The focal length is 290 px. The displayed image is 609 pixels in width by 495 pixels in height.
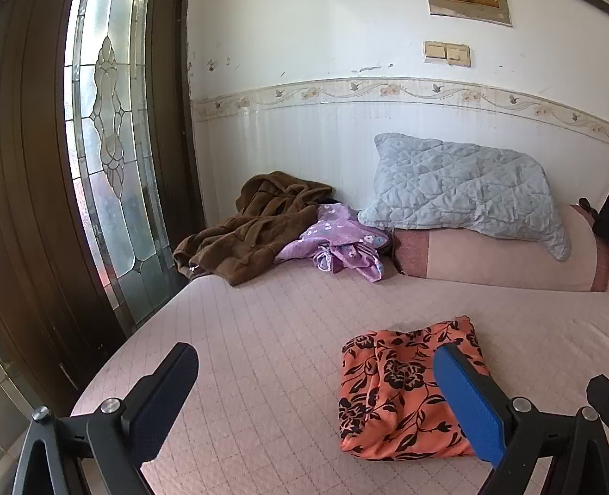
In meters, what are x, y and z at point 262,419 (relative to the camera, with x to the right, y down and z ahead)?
(-0.063, 0.249, 0.358)

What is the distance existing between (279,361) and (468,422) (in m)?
0.44

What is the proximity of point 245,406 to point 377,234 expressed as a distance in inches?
20.44

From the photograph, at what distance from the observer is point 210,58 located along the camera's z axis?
3.311 feet

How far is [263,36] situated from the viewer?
913mm

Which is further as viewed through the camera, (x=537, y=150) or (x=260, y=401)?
(x=537, y=150)

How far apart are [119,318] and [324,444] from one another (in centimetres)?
83.8

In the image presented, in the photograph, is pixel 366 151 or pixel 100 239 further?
pixel 366 151

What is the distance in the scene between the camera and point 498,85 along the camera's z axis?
0.71 metres

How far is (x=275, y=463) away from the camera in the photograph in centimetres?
28.8

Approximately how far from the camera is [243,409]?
37.6 centimetres

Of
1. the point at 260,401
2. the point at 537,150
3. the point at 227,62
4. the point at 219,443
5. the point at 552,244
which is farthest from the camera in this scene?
the point at 227,62

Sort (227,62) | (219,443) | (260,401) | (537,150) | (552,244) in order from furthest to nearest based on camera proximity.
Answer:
1. (227,62)
2. (537,150)
3. (552,244)
4. (260,401)
5. (219,443)

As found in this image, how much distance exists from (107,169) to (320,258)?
0.74m

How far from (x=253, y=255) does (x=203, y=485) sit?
0.57 meters

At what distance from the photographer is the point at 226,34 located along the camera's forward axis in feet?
3.10

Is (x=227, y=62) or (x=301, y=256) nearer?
(x=301, y=256)

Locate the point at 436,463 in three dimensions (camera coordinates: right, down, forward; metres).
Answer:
(0.172, 0.281, 0.262)

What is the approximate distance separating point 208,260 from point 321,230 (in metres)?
0.32

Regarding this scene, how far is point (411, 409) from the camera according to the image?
0.30m

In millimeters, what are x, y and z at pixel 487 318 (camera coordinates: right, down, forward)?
(416, 157, 537)

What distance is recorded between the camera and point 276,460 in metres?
0.29

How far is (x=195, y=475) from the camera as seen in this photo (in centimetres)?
26.2
